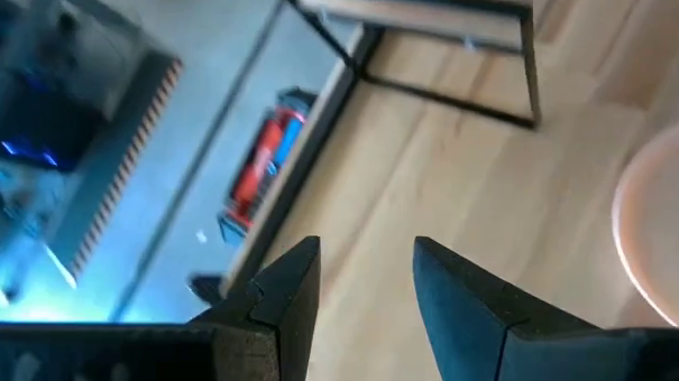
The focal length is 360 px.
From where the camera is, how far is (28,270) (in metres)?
2.48

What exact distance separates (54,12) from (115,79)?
1.805ft

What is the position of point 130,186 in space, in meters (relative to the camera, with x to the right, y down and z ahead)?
(-1.238, -0.023, 2.135)

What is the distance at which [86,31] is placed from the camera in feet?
8.55

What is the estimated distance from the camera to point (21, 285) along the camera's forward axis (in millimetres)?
2473

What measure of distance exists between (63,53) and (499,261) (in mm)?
3223

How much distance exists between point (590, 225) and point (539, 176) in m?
0.06

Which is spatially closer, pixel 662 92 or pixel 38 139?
pixel 662 92

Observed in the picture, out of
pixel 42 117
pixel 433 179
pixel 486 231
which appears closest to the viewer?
pixel 486 231

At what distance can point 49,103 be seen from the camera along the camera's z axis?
227.9 cm

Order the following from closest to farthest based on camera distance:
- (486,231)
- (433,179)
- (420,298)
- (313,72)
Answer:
1. (420,298)
2. (486,231)
3. (433,179)
4. (313,72)

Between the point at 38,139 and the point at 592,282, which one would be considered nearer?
the point at 592,282

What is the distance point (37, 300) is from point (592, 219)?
10.006ft

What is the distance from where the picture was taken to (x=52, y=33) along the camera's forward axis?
8.056 ft

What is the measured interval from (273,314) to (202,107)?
6.993 feet

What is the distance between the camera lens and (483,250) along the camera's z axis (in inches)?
13.05

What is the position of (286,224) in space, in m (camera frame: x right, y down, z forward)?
(-0.064, 0.042, 0.443)

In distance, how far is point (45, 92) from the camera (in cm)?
224.9

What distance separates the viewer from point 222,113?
1.90 meters

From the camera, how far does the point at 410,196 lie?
1.239 ft

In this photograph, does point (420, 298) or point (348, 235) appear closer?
point (420, 298)

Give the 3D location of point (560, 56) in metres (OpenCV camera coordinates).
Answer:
(0.210, -0.127, 0.343)

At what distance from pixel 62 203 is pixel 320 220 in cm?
280.2
